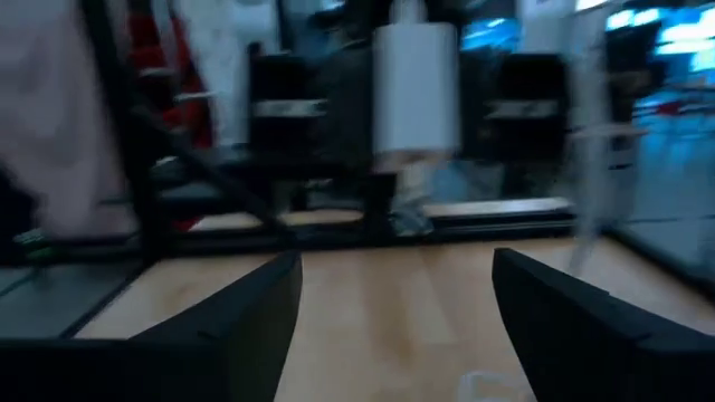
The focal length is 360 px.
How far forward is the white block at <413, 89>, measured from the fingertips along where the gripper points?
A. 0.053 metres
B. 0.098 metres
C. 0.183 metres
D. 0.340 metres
A. 0.053 metres
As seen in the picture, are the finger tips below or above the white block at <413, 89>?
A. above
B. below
B. below
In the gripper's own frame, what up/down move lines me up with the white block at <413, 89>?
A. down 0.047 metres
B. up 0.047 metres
B. up 0.047 metres
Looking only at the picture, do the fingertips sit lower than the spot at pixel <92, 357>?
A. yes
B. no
B. no
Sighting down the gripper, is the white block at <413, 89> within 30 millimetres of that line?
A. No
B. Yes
A. No
